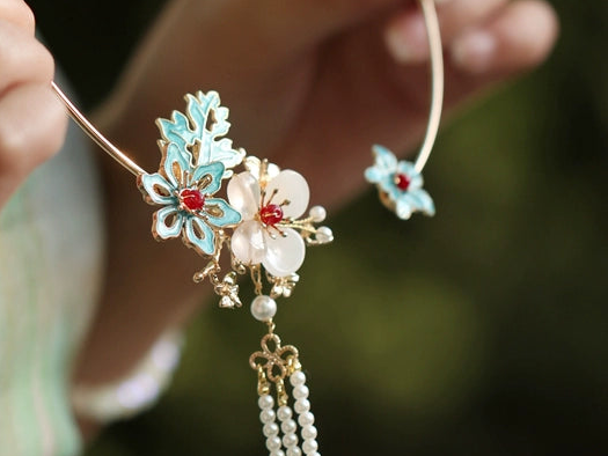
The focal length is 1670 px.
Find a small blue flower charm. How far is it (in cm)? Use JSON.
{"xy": [189, 200], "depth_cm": 29.6}
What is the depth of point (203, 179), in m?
0.296
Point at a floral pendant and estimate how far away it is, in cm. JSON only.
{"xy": [273, 262], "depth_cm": 29.4}
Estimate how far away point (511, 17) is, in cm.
44.3
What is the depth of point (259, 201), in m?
0.300
